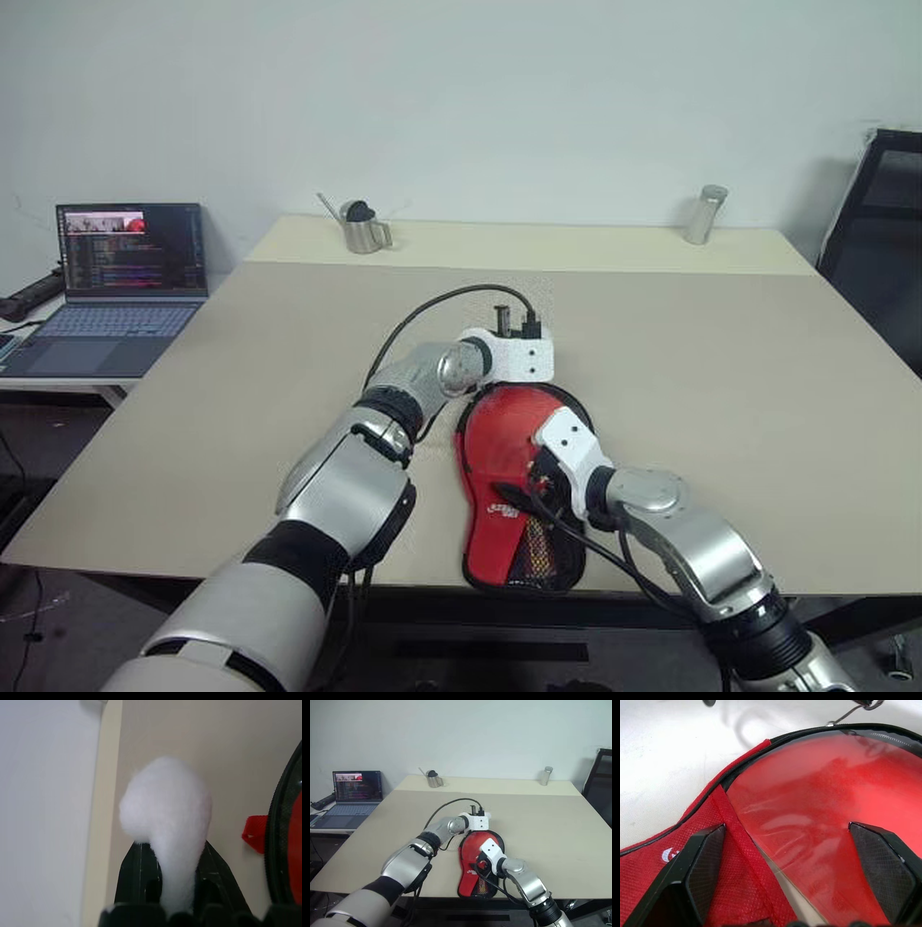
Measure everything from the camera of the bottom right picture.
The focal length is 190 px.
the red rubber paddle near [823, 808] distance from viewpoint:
0.113 metres
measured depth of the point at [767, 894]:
0.080 metres
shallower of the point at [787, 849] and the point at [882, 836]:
The point at [882, 836]
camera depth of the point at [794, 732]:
0.136 metres
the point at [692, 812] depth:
0.115 metres
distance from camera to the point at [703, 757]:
0.143 metres
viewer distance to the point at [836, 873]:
0.092 metres
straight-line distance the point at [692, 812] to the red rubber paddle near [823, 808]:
0.080 metres
